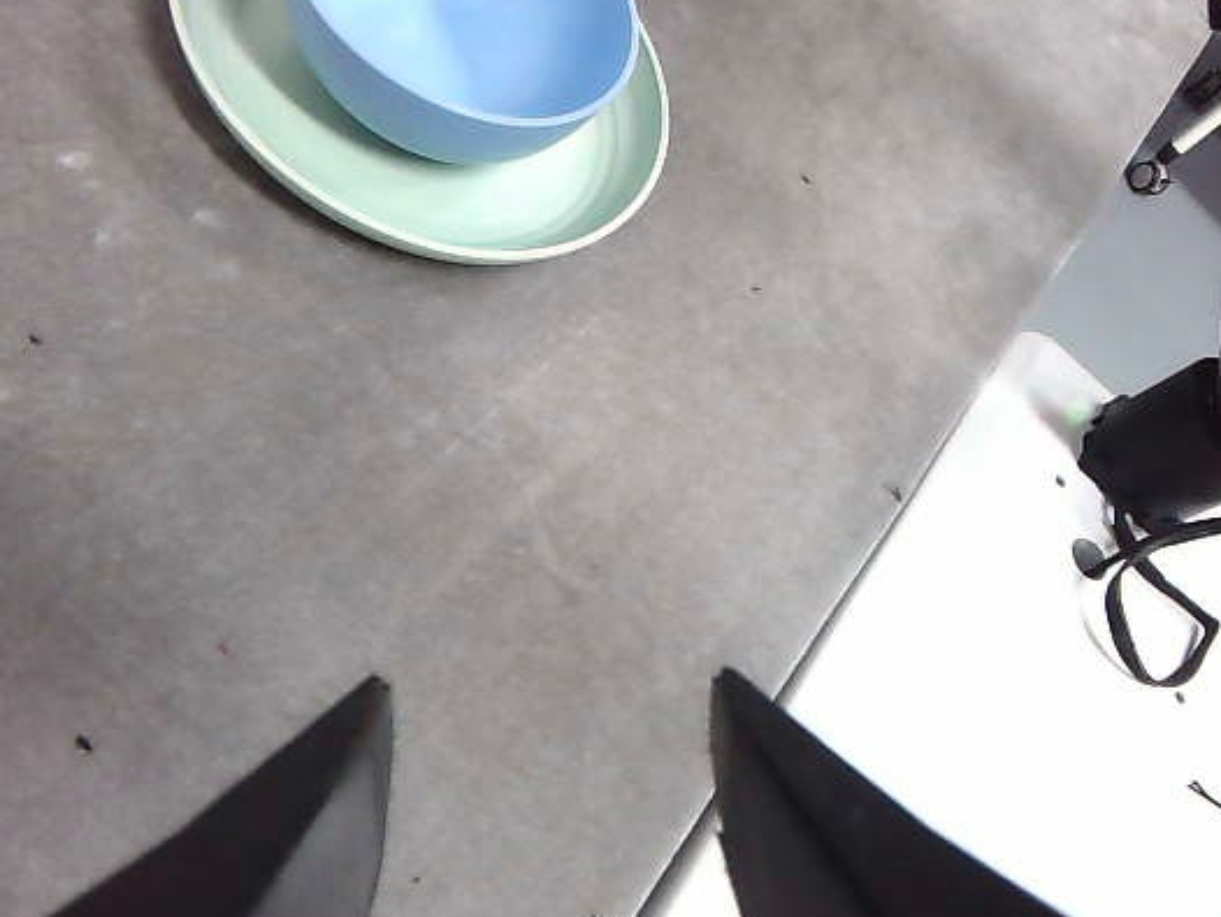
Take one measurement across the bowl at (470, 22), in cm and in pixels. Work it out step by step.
Physical size ≈ 13.1 cm
Edge pixels: (295, 27), (637, 27)
Apparent size = 637 - 295 = 342 px
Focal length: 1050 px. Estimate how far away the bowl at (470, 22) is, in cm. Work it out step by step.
Distance = focal length · physical size / apparent size = 1050 · 13.1 / 342 = 40.2 cm
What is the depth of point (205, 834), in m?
0.086
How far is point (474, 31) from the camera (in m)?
0.441
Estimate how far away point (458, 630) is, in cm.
34.0
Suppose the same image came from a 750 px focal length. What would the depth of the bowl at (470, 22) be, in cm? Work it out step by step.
Distance = focal length · physical size / apparent size = 750 · 13.1 / 342 = 28.7 cm
